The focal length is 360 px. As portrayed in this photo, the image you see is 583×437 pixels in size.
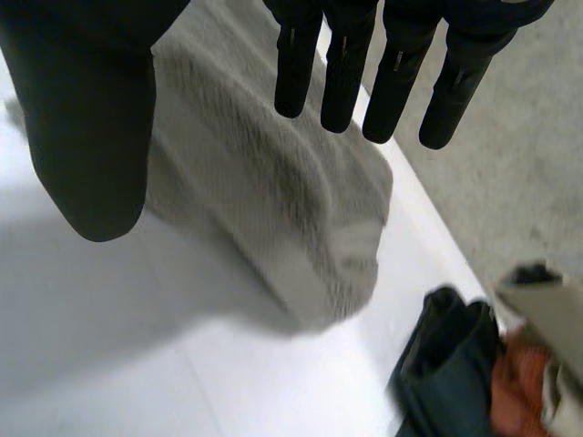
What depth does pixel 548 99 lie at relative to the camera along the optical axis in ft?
1.648

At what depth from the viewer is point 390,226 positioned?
39.0 centimetres

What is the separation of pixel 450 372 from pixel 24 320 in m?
0.213

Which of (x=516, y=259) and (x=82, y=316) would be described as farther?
(x=516, y=259)

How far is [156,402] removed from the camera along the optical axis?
130 mm

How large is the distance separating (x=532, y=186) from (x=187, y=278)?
1.798 feet

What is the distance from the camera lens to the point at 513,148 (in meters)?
0.533

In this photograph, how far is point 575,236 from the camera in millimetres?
505

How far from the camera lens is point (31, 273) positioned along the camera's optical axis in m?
0.121

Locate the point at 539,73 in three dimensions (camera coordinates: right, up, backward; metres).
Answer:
(0.356, 0.202, -0.504)

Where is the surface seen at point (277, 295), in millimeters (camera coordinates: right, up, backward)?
(-6, -45, -204)

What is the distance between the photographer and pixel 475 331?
0.822 ft

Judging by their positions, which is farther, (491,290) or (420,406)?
(491,290)

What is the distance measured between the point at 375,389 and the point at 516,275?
170 mm

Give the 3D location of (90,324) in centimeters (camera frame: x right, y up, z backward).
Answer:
(-7.0, -3.9, -12.7)

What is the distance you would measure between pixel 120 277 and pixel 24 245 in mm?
35

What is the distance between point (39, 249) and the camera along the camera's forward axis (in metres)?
0.126

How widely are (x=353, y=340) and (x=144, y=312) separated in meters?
0.146

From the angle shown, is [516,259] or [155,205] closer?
[155,205]

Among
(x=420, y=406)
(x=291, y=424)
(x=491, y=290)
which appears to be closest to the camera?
(x=291, y=424)

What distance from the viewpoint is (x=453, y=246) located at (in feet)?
1.860

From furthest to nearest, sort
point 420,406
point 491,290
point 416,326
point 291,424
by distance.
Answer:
point 491,290 → point 416,326 → point 420,406 → point 291,424

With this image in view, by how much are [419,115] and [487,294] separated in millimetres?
314
